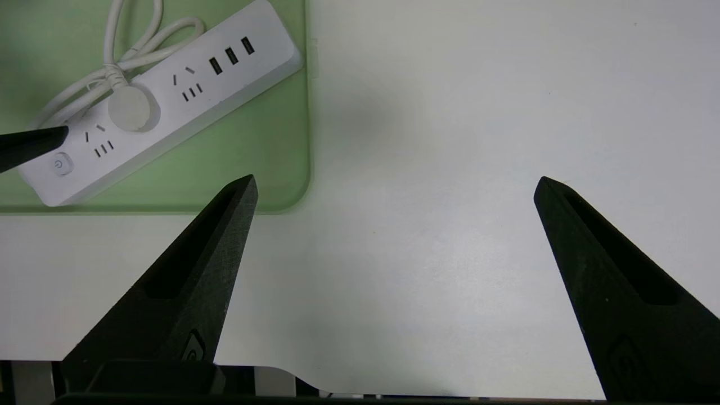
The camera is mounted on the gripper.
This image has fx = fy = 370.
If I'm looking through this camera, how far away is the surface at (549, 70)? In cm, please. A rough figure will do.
29cm.
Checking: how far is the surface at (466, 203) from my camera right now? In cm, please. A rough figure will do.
30cm.
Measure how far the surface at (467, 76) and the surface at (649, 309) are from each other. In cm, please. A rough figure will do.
25cm.
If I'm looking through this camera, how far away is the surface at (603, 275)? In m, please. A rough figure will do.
0.08m.
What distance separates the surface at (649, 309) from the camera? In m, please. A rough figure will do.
0.07m.
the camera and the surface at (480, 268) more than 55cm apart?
Nope.
